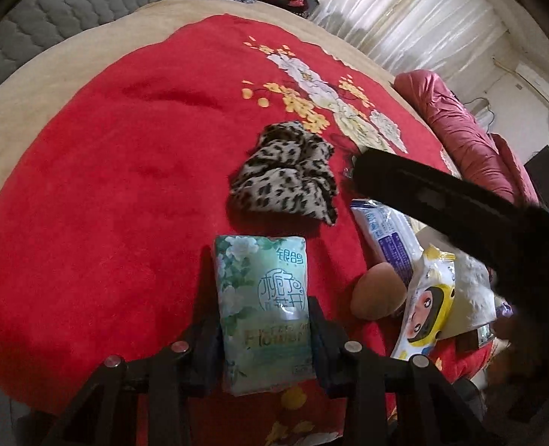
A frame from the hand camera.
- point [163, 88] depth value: 6.7 inches
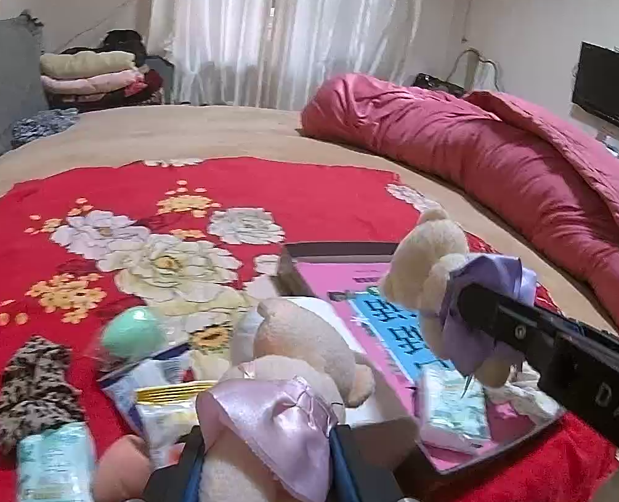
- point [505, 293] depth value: 5.9 inches
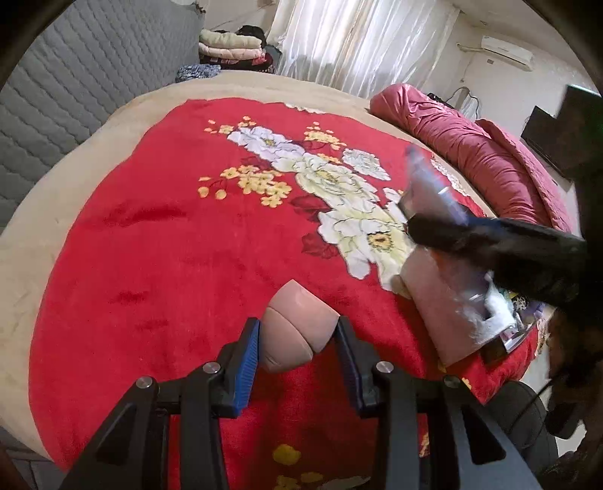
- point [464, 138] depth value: 28.7 inches
